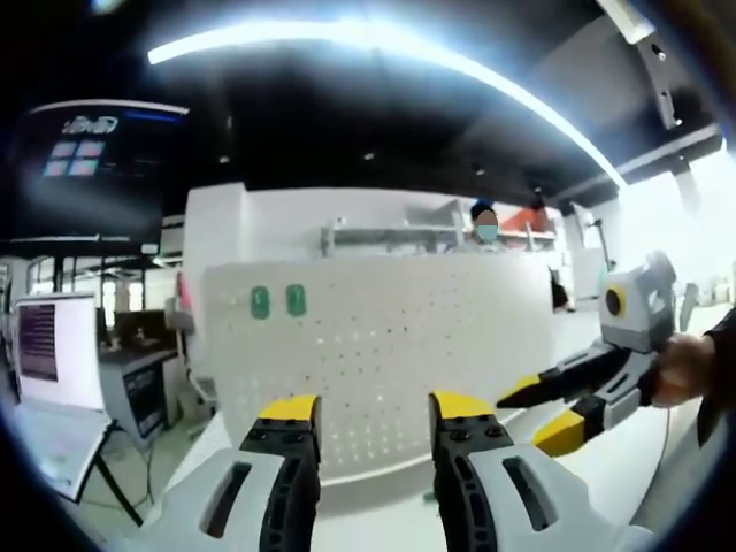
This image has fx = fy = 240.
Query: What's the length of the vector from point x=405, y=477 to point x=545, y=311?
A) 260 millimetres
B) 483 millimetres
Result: B)
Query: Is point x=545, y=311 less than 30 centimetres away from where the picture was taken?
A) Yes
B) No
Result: B)
